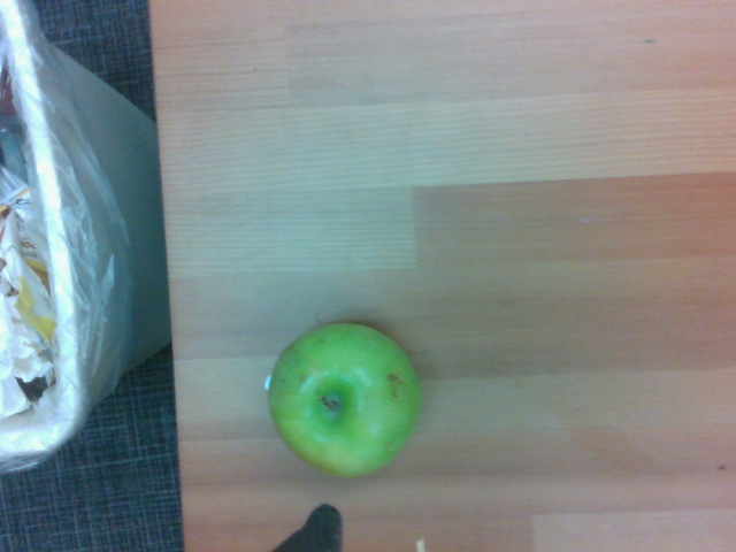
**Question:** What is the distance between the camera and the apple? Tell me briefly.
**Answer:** In camera coordinates, the apple has a depth of 0.304 meters.

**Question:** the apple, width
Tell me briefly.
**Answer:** A gripper closing on the apple needs an opening of about 0.067 meters.

